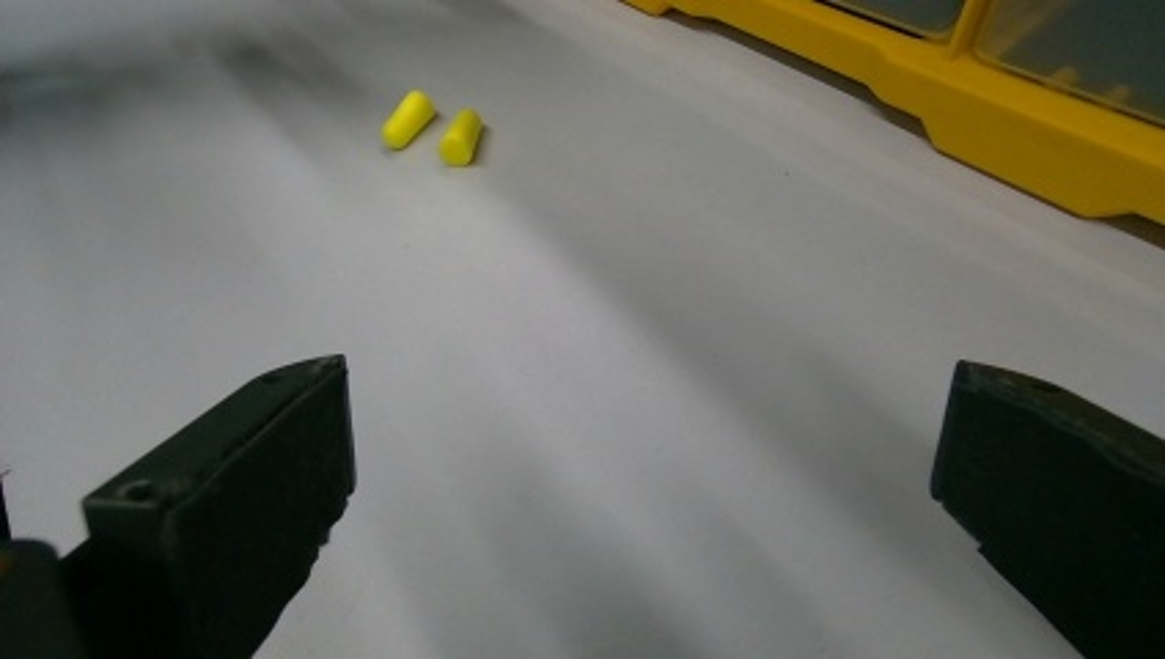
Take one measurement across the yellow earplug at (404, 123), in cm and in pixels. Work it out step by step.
Physical size ≈ 2.6 cm
Edge pixels: (387, 145), (427, 96)
Apparent size = √((427 - 387)² + (145 - 96)²) = 63 px
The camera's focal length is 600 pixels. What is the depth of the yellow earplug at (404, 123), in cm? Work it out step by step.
Distance = focal length × physical size / apparent size = 600 × 2.6 / 63 = 24.8 cm
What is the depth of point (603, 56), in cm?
26.2
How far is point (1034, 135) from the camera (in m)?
0.173
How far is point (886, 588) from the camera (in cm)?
12.3
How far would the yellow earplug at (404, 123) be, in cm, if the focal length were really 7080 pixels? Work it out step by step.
Distance = focal length × physical size / apparent size = 7080 × 2.6 / 63 = 292.2 cm
